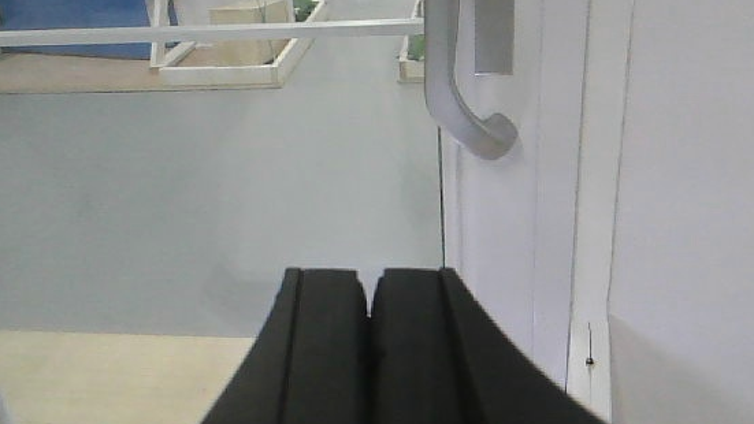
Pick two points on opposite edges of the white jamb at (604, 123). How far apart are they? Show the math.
Real span: about 3.2 cm
Edges: (580, 122), (622, 125)
Span in the image = sqrt((622 - 580)^2 + (125 - 122)^2) = 42 px
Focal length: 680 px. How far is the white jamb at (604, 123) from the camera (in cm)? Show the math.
Distance = focal length * real span / span in the image = 680 * 3.2 / 42 = 51.8 cm
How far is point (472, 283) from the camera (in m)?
0.588
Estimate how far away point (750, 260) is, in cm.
55.8
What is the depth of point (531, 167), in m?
0.532
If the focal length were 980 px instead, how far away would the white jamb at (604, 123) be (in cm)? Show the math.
Distance = focal length * real span / span in the image = 980 * 3.2 / 42 = 74.7 cm
